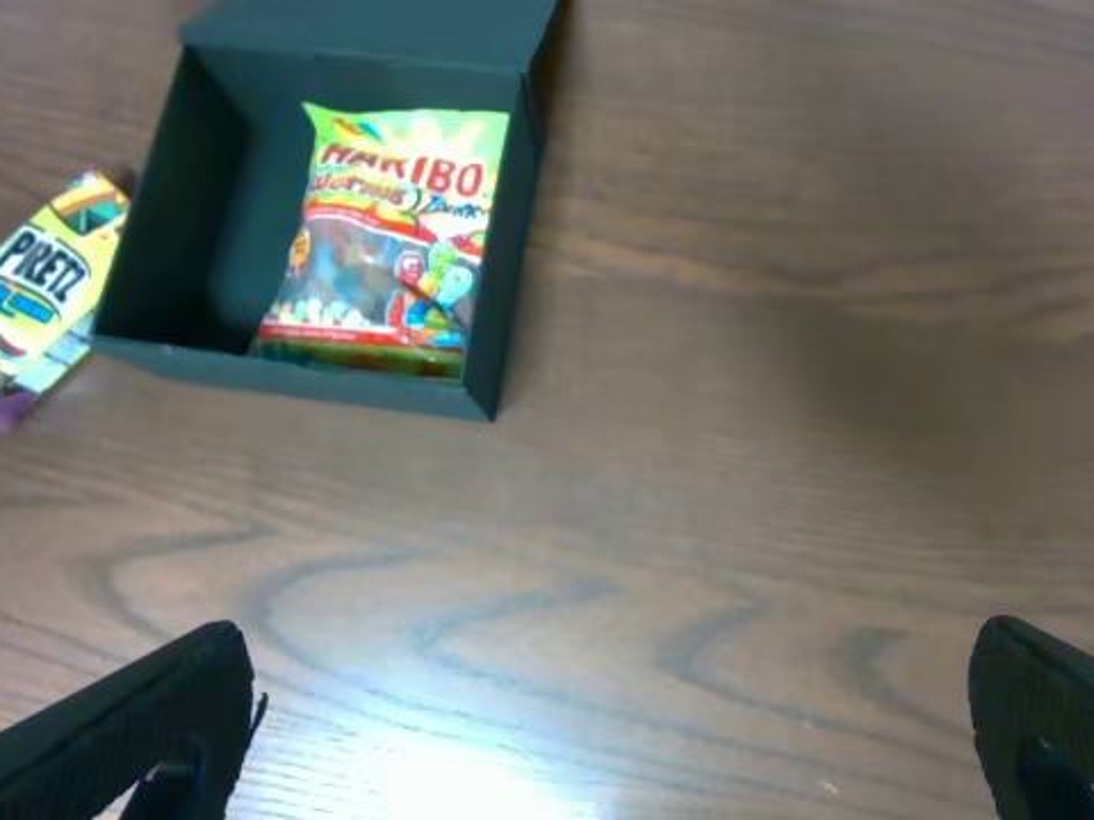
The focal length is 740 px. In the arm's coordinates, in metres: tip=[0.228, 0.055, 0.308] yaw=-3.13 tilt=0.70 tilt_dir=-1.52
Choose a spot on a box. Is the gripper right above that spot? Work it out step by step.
Box: at (356, 55)
Spot straight below the gripper: (620, 631)
Offset right in the image ≈ -0.144 m
Offset up in the image ≈ 0.300 m
Image right, in the arm's axes = (cos(yaw), sin(yaw)) = (cos(-3.13), sin(-3.13)) = (-1.000, -0.012)
Image up, in the arm's axes = (-sin(yaw), cos(yaw)) = (0.012, -1.000)
Move = offset right · image right + offset up · image up = -0.144 · (-1.000, -0.012) + 0.300 · (0.012, -1.000) = (0.148, -0.298) m
Target = tip + move = (0.228, 0.055) + (0.148, -0.298) = (0.376, -0.243) m
Length of the move = √(0.148² + (-0.298)²) = 0.333 m
Lined up (within 0.02 m)? 0.333 ≥ 0.02, so no
